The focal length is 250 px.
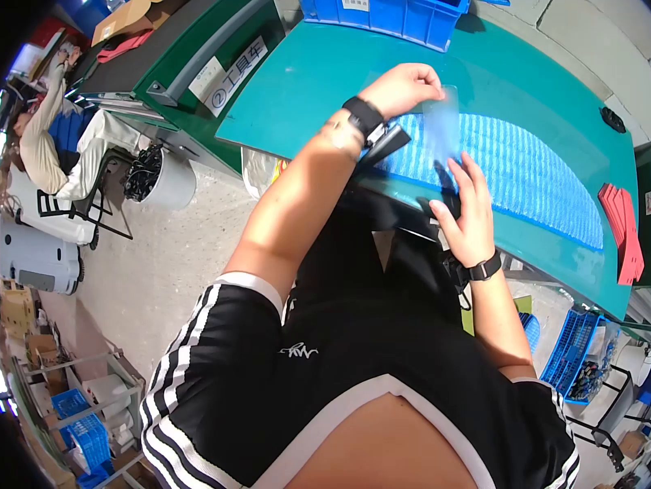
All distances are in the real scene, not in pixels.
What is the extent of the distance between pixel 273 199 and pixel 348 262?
0.321 meters

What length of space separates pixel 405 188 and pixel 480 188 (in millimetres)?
111

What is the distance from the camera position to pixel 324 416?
0.535ft

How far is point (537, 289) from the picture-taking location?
0.924 metres

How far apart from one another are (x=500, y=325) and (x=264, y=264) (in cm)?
33.4

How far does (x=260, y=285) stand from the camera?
9.46 inches

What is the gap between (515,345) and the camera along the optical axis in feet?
0.889

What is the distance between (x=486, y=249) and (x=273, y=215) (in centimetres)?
27.5

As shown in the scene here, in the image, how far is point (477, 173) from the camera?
26.7cm

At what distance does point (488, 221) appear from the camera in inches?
10.85

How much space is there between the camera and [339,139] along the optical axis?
10.65 inches

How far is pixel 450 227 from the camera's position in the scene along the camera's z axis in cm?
28.4

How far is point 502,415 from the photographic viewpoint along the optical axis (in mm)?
149

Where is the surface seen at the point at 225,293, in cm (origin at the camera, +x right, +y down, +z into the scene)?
(-9.7, 4.6, 22.3)

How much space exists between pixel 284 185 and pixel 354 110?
0.392 ft

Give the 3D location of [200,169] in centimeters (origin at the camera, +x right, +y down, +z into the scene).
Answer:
(-70.9, -41.4, 123.7)

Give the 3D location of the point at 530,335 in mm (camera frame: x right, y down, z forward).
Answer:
(814, 370, 702)
